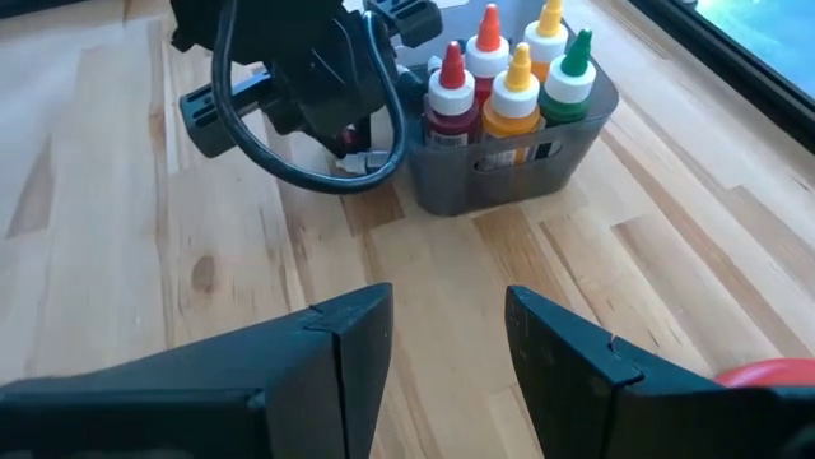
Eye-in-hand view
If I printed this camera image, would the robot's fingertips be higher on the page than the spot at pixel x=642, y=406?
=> yes
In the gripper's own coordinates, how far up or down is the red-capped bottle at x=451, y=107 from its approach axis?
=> 3.8 cm up
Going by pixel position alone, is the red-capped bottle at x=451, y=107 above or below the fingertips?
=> above
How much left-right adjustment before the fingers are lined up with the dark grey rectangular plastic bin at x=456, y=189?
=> 1.7 cm to the right
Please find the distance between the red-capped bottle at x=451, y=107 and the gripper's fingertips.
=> 15.7 cm
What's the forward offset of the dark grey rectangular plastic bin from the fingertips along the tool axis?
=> 17.3 cm
